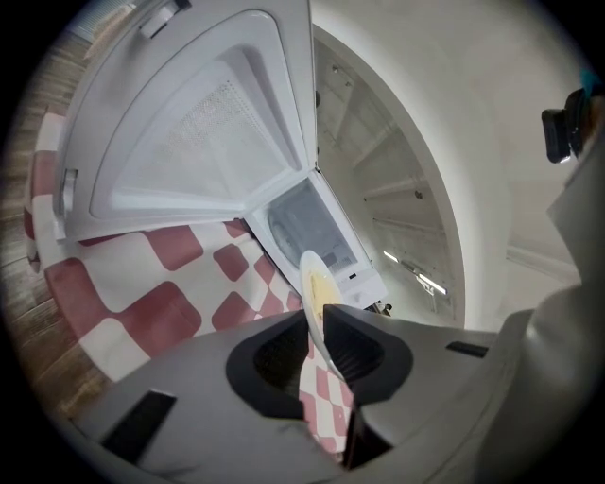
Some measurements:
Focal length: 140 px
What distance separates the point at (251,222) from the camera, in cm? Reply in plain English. The camera's distance to the point at (251,222) comes out to 35.9 centimeters.
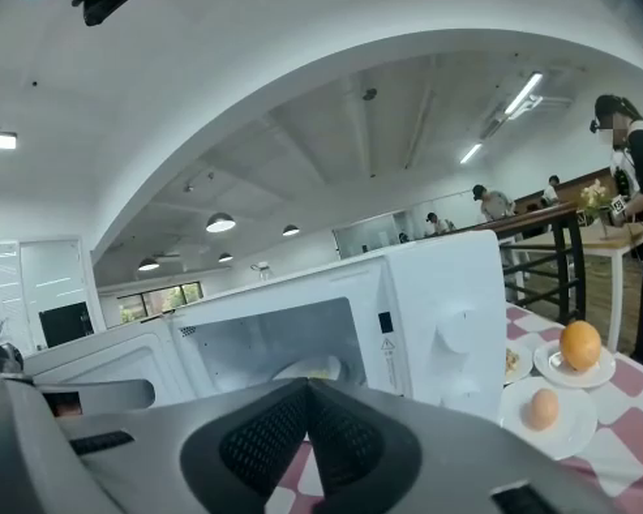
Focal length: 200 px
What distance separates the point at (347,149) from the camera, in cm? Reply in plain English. The camera's distance to the point at (347,149) comes out to 324.9 centimeters.
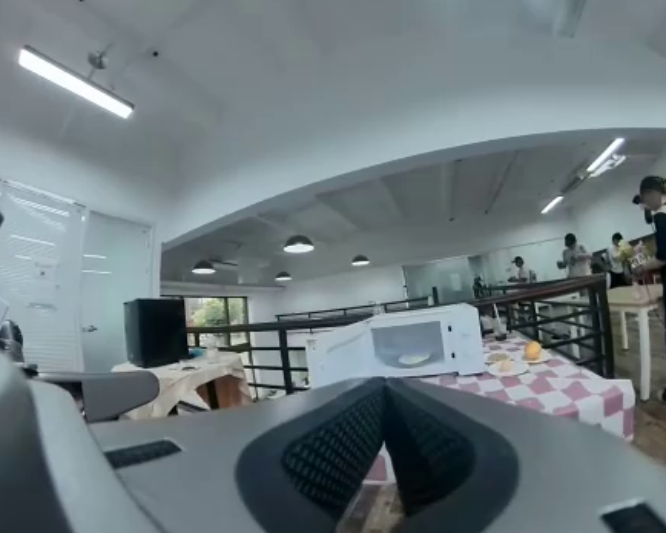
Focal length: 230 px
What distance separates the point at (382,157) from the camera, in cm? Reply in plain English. The camera's distance to the point at (382,157) comes out to 166.9 centimeters.
